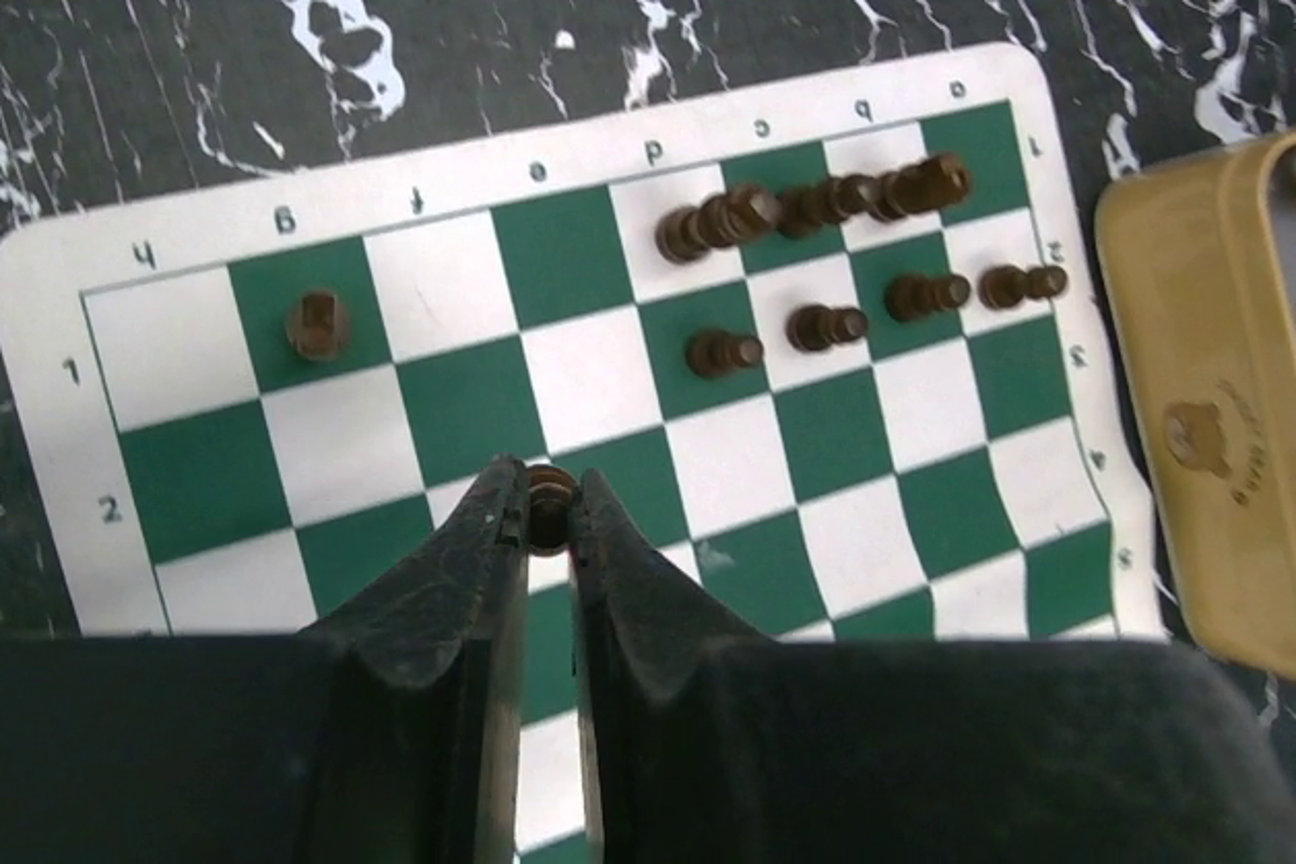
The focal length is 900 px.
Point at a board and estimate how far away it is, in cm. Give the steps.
Pixel: (884, 483)
Edge pixels: (52, 530), (1102, 332)
Size in pixels = sqrt((1102 - 52)**2 + (530 - 332)**2) = 1069 px
True size ~ 33.5 cm
Distance = focal length * true size / size in pixels = 900 * 33.5 / 1069 = 28.2 cm
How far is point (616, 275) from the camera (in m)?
0.267
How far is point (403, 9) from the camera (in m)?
0.254
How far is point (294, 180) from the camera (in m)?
0.245
